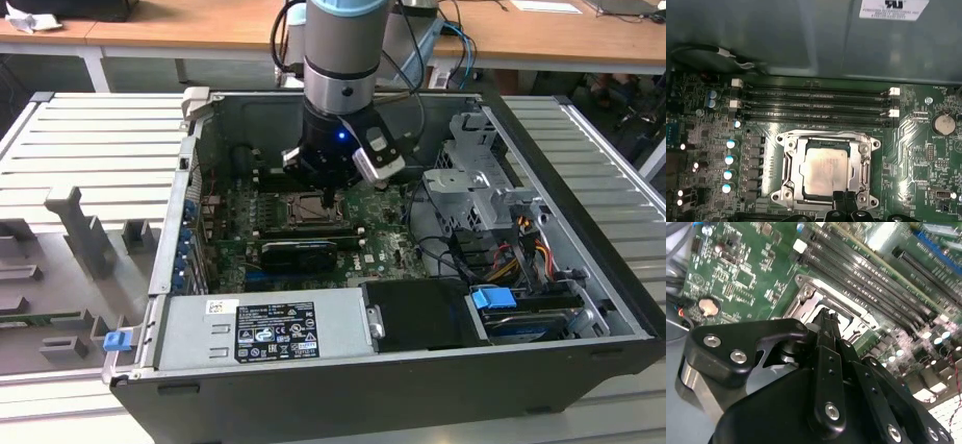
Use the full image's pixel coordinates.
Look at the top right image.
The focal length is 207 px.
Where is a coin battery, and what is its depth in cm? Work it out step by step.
Pixel: (943, 124)
Edge pixels: (932, 124), (956, 124)
Apparent size = 956 - 932 = 24 px
Actual size ≈ 2.2 cm
Depth = focal length * actual size / apparent size = 207 * 2.2 / 24 = 19.0 cm
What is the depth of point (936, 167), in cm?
20.1
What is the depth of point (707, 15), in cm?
11.7
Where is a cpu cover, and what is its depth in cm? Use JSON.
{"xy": [790, 153], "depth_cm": 19.8}
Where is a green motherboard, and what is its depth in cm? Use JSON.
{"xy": [925, 165], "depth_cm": 20.1}
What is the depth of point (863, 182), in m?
0.19
